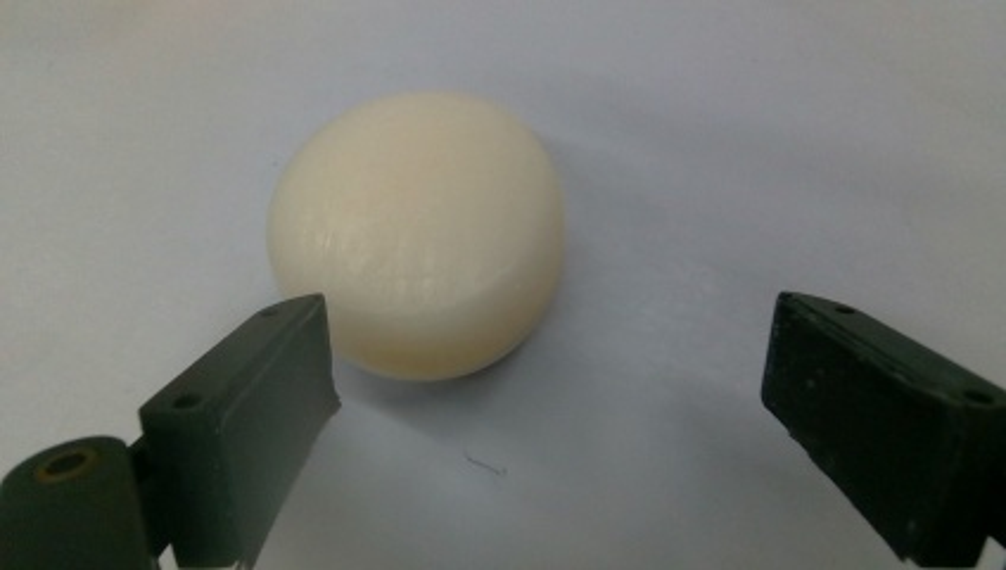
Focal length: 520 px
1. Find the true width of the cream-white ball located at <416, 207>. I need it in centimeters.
Maybe 6.4 cm.
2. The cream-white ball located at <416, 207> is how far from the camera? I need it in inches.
Around 4.3 in.
